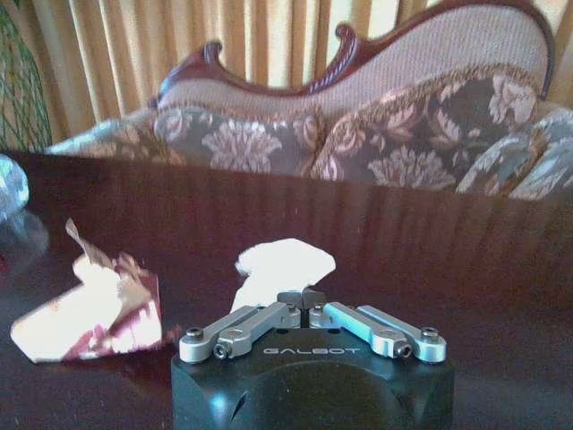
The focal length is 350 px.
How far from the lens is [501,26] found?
1.260m

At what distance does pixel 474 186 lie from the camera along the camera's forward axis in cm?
102.7

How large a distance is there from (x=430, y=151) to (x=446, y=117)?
0.409 ft

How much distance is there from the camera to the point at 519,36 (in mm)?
1256

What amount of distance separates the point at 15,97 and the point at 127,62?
68.1cm

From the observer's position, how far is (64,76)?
2.253 meters

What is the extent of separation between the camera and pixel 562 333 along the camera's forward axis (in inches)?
9.71

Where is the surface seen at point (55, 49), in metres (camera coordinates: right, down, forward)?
(-1.427, -1.050, 2.177)

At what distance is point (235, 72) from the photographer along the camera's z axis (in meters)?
2.051

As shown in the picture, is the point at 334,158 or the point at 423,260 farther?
the point at 334,158

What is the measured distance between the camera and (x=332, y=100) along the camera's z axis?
1480 mm

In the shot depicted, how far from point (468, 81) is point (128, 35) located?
6.228ft

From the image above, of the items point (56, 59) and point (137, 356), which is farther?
point (56, 59)

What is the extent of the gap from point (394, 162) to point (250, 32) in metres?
1.220

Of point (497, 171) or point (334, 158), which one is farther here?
point (334, 158)

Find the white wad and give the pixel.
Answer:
(280,266)

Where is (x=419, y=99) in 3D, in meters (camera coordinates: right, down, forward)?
(0.480, -0.410, 1.220)

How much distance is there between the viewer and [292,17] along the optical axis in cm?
186.5
